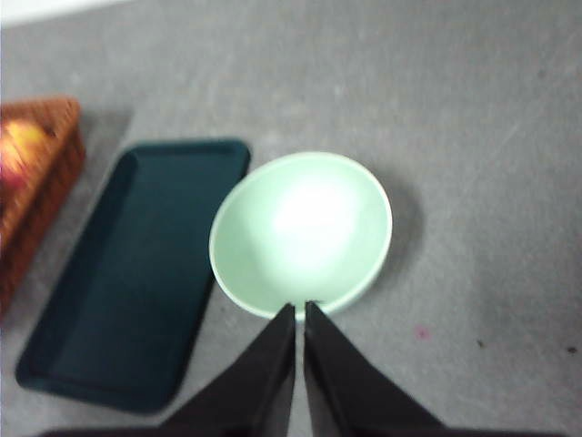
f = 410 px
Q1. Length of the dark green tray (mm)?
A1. 261 millimeters

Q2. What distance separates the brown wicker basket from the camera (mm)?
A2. 408 millimeters

